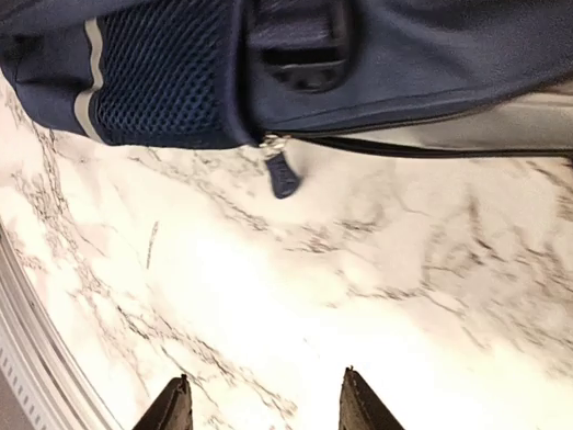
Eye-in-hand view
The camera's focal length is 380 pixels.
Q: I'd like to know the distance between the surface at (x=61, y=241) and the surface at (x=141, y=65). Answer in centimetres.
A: About 17.1 centimetres, straight-line.
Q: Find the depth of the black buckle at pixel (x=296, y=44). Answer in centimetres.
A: 10.1 centimetres or so.
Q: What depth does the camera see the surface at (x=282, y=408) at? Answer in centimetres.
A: Its depth is about 17.6 centimetres.
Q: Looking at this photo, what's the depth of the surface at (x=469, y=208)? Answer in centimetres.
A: That's 14.8 centimetres.
